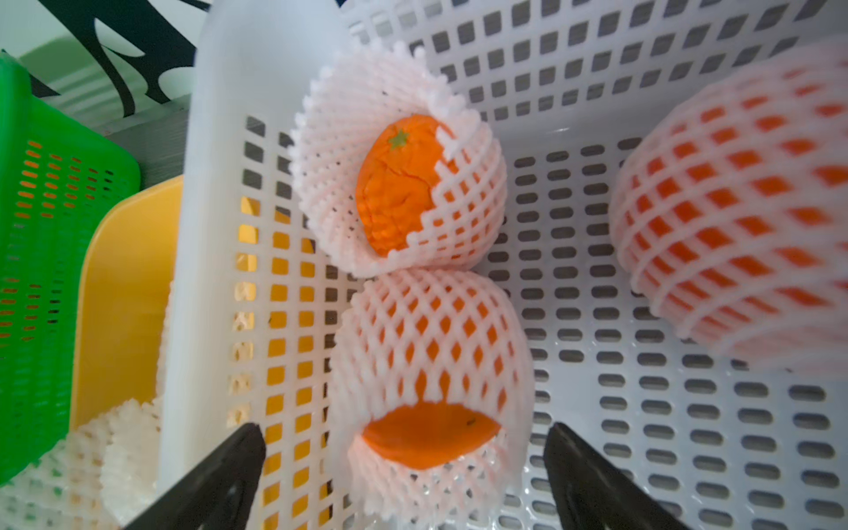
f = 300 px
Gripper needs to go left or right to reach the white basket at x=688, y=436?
Right

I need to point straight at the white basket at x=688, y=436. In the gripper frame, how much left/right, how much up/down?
Right by 11.8 cm / down by 2.8 cm

